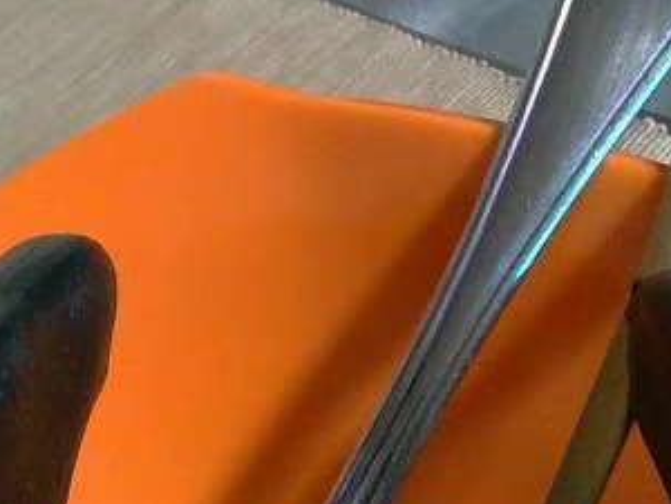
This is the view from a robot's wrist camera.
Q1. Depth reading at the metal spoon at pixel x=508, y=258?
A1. The depth of the metal spoon at pixel x=508, y=258 is 4.6 inches.

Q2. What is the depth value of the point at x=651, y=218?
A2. From the look of it, the point at x=651, y=218 is 4.6 inches from the camera.

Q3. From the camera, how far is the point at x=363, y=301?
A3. In camera coordinates, the point at x=363, y=301 has a depth of 5.3 inches.

